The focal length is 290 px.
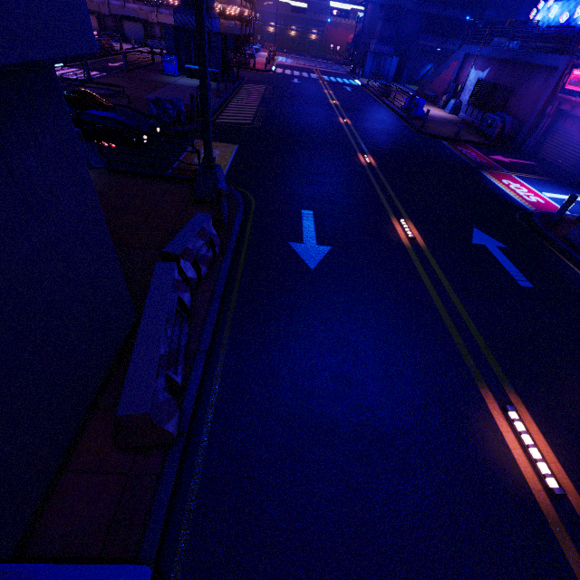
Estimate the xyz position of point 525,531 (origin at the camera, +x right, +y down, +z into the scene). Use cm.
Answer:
(284, 291, 350)

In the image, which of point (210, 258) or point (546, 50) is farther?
point (546, 50)

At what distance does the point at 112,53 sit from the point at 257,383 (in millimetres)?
35342

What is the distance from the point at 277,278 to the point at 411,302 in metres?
2.99

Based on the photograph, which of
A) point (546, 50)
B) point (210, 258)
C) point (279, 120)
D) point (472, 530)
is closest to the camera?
point (472, 530)

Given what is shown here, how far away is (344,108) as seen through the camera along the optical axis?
72.8ft

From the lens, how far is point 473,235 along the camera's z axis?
9156 millimetres

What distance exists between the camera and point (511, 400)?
15.9 feet

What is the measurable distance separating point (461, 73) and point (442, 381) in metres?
32.3

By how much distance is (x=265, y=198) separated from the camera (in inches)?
362

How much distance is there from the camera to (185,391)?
404cm

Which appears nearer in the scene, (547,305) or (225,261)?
(225,261)

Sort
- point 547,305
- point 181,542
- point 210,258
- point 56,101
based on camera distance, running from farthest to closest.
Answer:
1. point 547,305
2. point 210,258
3. point 181,542
4. point 56,101

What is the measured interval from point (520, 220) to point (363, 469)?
11.1 meters

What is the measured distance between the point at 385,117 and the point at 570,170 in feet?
39.0

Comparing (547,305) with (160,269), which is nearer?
(160,269)

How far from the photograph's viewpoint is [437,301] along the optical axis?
21.3ft

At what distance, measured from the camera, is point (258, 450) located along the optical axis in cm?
377

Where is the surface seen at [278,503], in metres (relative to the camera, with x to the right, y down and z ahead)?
(-0.13, 2.49, 3.39)

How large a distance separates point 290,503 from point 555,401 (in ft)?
15.7

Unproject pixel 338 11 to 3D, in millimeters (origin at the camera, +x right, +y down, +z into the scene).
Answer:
(6421, -36906, 38406)

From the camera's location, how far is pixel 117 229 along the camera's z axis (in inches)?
260

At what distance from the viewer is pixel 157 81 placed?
19641 mm
